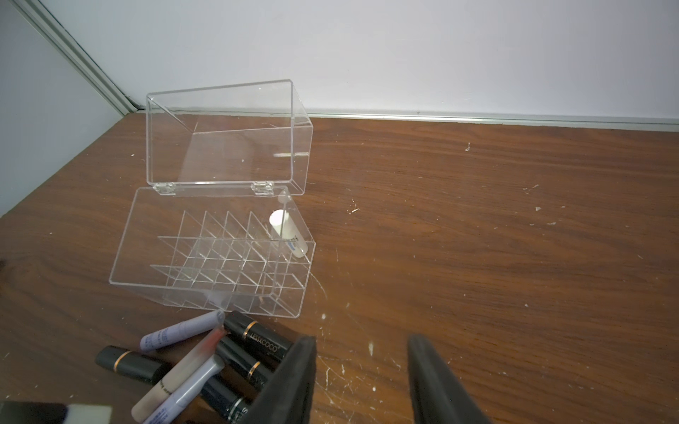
The move that takes the tool tip to the long beige-pink tube, in its own frame, is fifteen centimetres left, fourteen centimetres down and nine centimetres forward.
